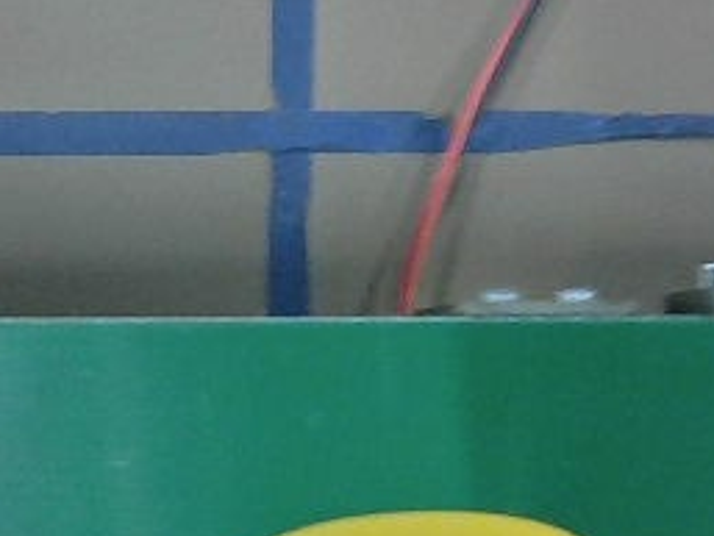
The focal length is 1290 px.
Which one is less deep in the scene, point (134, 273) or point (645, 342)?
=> Point (645, 342)
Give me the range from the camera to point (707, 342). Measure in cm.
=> About 23.7 centimetres
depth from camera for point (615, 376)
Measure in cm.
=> About 23.6 centimetres
